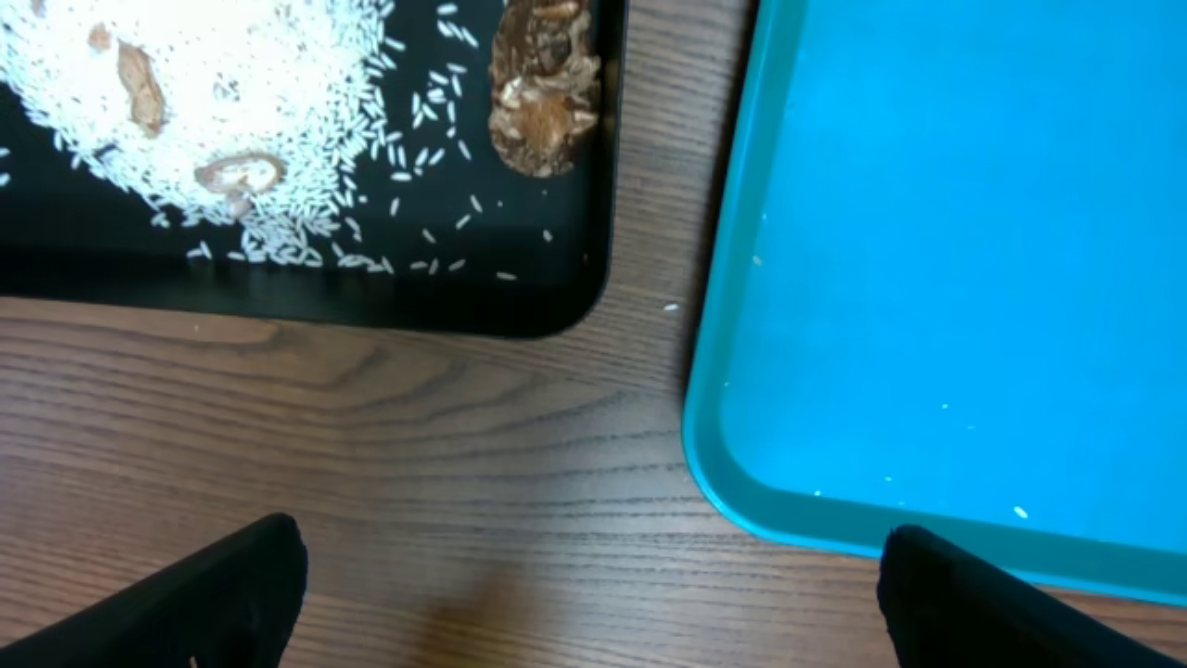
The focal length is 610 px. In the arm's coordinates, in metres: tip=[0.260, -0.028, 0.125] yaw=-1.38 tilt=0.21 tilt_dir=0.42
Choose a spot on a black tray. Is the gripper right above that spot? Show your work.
Black tray: at (84, 251)
Going straight down, the gripper lands at: (610, 336)
Gap right in the image ≈ -0.195 m
Gap up in the image ≈ 0.029 m
Image right, in the arm's axes = (cos(yaw), sin(yaw)) = (cos(-1.38), sin(-1.38)) = (0.190, -0.982)
Image up, in the arm's axes = (-sin(yaw), cos(yaw)) = (0.982, 0.190)
Move = gap right · image right + gap up · image up = -0.195 · (0.190, -0.982) + 0.029 · (0.982, 0.190) = (-0.009, 0.197) m
New position = tip + move = (0.260, -0.028) + (-0.009, 0.197) = (0.251, 0.169) m
Length of the move = √((-0.009)² + 0.197²) = 0.197 m
Lined up (within 0.02 m)? 0.197 ≥ 0.02, so no
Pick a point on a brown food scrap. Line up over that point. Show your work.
Brown food scrap: at (138, 80)
Going straight down, the gripper lands at: (610, 336)
Gap right in the image ≈ -0.158 m
Gap up in the image ≈ 0.087 m
Image right, in the arm's axes = (cos(yaw), sin(yaw)) = (cos(-1.38), sin(-1.38)) = (0.190, -0.982)
Image up, in the arm's axes = (-sin(yaw), cos(yaw)) = (0.982, 0.190)
Move = gap right · image right + gap up · image up = -0.158 · (0.190, -0.982) + 0.087 · (0.982, 0.190) = (0.055, 0.172) m
New position = tip + move = (0.260, -0.028) + (0.055, 0.172) = (0.315, 0.144) m
Length of the move = √(0.055² + 0.172²) = 0.181 m
Already lined up (within 0.02 m)? 0.181 ≥ 0.02, so no
